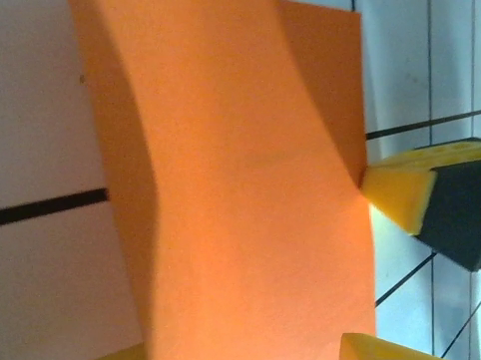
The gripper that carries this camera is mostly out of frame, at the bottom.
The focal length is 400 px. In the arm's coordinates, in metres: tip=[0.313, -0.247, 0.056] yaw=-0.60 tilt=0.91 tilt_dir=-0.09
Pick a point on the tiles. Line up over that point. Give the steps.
Tiles: at (19, 96)
Going straight down, the gripper lands at: (156, 308)
Offset right in the image: about -0.038 m
Offset up in the image: about 0.060 m
Image right, in the arm's axes = (cos(yaw), sin(yaw)) = (cos(-0.60), sin(-0.60)) = (0.825, -0.565)
Image up, in the arm's axes = (-sin(yaw), cos(yaw)) = (0.565, 0.825)
Move = offset right * image right + offset up * image up = -0.038 * (0.825, -0.565) + 0.060 * (0.565, 0.825) = (0.003, 0.071) m
New position = tip + move = (0.313, -0.247) + (0.003, 0.071) = (0.316, -0.176) m
Length of the move = sqrt(0.003^2 + 0.071^2) = 0.071 m
Lined up before the move (within 0.02 m)? 0.071 >= 0.02, so no
